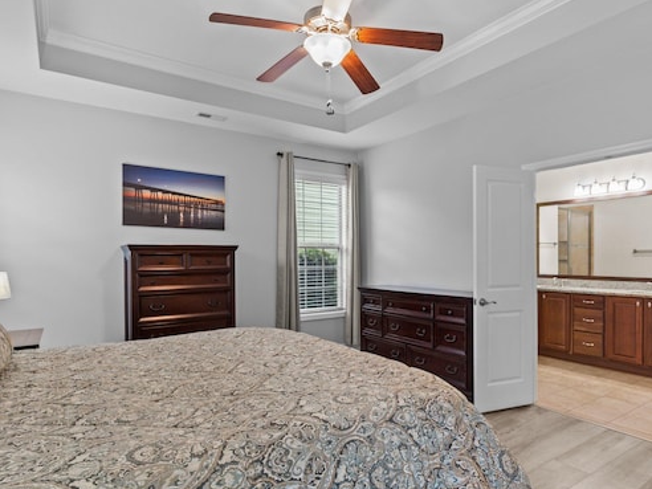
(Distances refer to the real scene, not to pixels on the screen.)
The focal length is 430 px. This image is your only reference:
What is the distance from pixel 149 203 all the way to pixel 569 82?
13.0 ft

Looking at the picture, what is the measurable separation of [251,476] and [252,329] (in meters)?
1.74

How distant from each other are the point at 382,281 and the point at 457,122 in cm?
211

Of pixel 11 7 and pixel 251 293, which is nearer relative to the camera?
pixel 11 7

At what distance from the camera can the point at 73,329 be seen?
13.1 ft

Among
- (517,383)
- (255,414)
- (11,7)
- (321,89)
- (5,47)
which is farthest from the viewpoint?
(321,89)

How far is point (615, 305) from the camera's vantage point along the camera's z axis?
462 cm

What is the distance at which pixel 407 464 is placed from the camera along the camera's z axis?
4.40 feet

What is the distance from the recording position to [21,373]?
1907 millimetres

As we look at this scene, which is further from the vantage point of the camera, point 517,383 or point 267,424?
point 517,383

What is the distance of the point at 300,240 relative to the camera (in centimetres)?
537

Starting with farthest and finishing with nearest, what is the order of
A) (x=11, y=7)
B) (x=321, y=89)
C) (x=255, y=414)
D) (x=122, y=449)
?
(x=321, y=89) → (x=11, y=7) → (x=255, y=414) → (x=122, y=449)

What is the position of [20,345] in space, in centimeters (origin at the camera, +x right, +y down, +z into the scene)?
(-203, 68, 296)

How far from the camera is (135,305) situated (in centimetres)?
377

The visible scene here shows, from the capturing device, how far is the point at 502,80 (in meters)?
3.43

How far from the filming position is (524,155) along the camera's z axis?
378cm

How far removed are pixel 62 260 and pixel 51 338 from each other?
0.70 m

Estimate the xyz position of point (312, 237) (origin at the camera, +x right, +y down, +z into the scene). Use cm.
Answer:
(-17, -8, 546)

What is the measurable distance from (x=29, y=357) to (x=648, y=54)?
168 inches

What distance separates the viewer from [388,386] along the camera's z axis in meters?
1.58

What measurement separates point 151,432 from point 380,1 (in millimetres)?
2842

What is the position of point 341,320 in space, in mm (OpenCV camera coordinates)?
(208, 992, 5573)

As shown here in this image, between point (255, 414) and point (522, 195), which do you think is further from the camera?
point (522, 195)
